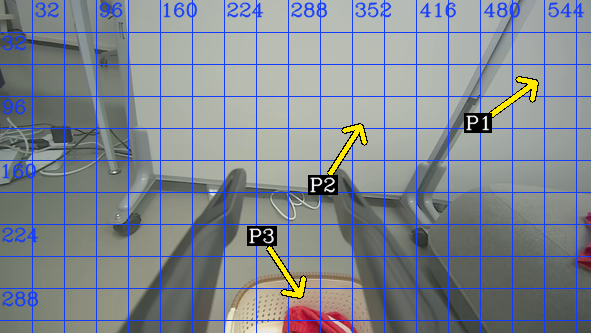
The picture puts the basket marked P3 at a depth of 46.6 cm.
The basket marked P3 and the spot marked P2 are 50.1 cm apart.
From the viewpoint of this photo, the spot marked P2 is 71.5 cm away.
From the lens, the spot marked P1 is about 68.7 cm away.
